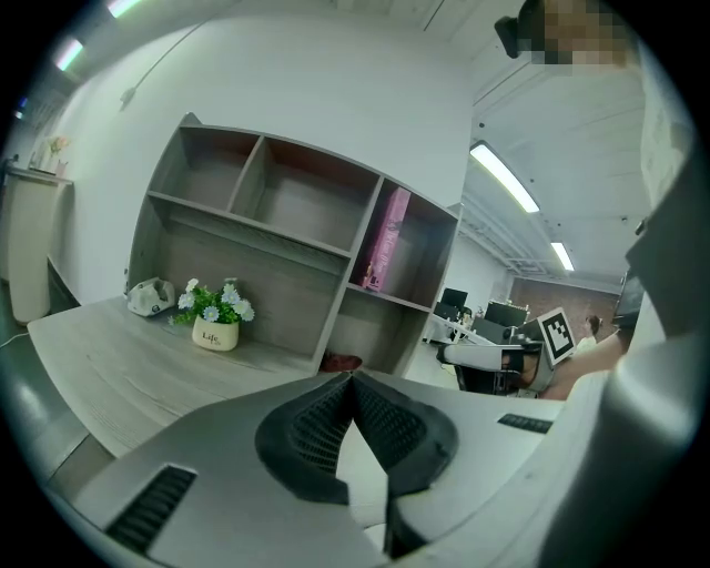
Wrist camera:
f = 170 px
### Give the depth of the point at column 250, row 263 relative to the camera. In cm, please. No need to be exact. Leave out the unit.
45

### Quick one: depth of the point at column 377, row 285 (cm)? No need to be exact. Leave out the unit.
36

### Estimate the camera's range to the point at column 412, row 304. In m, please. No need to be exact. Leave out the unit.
0.43

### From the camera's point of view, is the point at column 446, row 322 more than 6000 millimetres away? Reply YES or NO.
NO

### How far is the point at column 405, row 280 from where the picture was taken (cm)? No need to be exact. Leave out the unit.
56

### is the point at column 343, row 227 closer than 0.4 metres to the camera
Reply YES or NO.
NO

